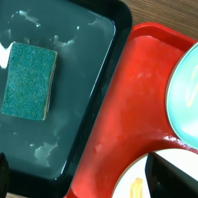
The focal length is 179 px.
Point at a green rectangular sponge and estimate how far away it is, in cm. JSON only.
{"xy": [29, 81], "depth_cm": 21.8}
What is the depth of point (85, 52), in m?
0.248
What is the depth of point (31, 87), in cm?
22.0
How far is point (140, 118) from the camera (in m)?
0.272
